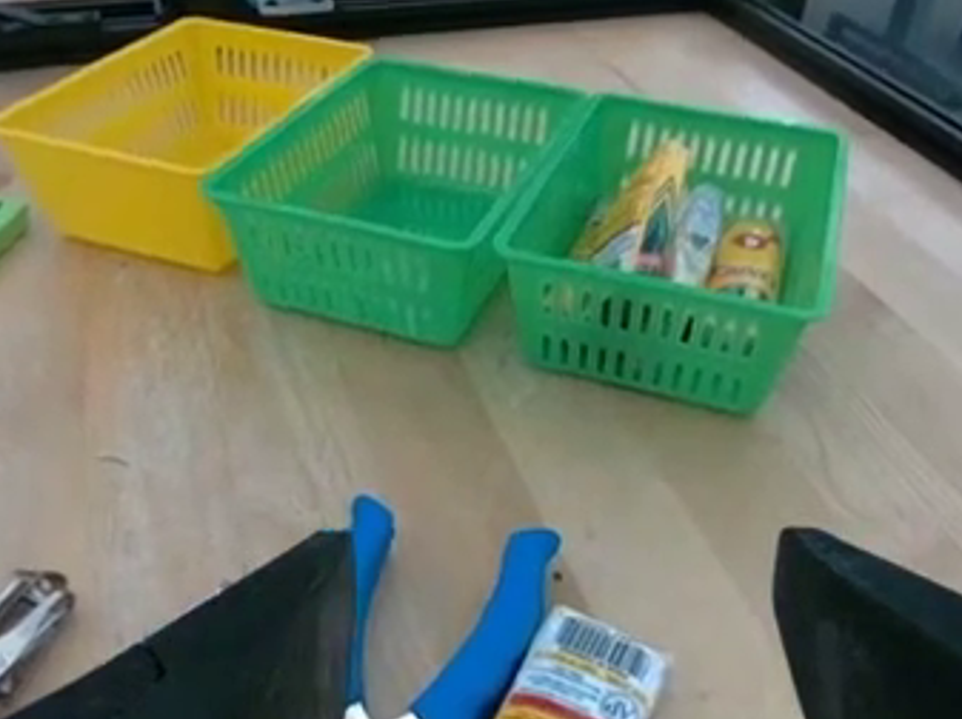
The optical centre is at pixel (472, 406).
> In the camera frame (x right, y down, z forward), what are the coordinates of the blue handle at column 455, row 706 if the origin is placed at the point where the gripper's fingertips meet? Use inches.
(-0.6, 2.1, 4.6)
